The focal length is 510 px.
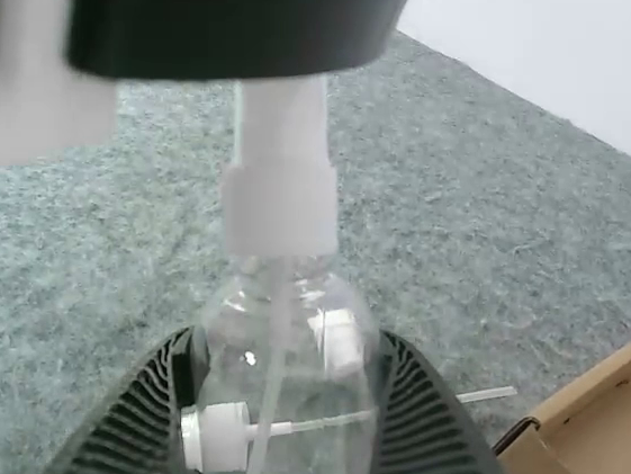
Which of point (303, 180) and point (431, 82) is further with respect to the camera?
point (431, 82)

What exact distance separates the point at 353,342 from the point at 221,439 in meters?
0.037

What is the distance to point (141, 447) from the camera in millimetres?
88

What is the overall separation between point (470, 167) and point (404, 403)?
0.363 meters

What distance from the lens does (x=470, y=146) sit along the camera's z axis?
1.482 ft

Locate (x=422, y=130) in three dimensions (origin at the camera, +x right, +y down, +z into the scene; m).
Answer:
(0.096, -0.096, 0.458)

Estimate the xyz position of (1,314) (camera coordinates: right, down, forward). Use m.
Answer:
(-0.147, 0.036, 0.236)

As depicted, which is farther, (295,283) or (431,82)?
(431,82)

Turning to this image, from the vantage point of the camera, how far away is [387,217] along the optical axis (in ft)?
1.218

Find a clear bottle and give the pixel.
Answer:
(277,328)

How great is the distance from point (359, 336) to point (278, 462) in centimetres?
3.5

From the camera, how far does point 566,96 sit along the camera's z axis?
0.496 m

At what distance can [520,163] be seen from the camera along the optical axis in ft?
1.450

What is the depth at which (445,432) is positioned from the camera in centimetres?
9.0

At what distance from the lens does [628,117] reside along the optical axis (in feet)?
1.537

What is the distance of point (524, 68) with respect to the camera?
20.09 inches

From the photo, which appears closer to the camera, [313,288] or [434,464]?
[434,464]

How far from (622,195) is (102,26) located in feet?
1.484
